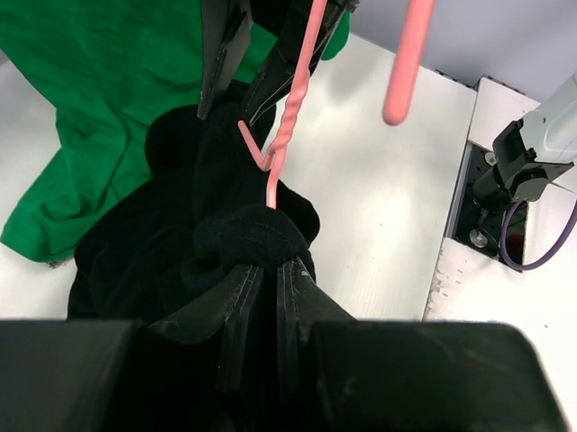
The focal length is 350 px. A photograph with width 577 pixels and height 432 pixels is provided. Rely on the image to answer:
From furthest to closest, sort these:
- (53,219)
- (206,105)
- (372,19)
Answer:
(372,19), (53,219), (206,105)

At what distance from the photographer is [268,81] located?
21.3cm

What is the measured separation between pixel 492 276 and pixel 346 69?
42.3 centimetres

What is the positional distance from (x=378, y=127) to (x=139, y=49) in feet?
1.235

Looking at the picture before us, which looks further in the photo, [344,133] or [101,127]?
[344,133]

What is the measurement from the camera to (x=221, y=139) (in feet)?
0.685

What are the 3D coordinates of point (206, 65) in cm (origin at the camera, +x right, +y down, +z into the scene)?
(-4.9, -9.8, 21.9)

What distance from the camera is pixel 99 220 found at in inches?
16.38

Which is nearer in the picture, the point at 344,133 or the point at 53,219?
the point at 53,219

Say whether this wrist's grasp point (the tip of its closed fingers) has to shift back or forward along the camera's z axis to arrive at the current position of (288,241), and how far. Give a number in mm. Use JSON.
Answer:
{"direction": "back", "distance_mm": 24}

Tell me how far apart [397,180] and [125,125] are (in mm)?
403

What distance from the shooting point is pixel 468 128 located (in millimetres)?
627

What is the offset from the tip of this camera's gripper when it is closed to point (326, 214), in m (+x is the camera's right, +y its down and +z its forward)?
(0.065, -0.027, 0.352)

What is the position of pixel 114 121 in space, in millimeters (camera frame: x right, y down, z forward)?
(-224, -131, 461)

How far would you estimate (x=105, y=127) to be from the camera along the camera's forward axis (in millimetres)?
461

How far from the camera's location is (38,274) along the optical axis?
15.78 inches

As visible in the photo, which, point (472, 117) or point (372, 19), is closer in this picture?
point (472, 117)

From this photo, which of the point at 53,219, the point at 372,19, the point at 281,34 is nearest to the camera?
the point at 281,34

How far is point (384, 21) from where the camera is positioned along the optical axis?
69.1 cm

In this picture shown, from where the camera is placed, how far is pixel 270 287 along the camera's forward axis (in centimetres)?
11.6

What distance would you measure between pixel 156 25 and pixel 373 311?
46.0cm

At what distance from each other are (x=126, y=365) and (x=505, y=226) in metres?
0.608

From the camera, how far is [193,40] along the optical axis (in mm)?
477

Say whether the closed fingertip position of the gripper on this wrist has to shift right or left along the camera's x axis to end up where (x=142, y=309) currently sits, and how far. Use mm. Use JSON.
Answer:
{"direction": "left", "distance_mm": 137}

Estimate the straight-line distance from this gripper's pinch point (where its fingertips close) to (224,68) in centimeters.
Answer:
14.0

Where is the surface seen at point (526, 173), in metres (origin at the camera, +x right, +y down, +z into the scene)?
(0.300, -0.060, 0.433)

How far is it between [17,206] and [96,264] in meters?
0.127
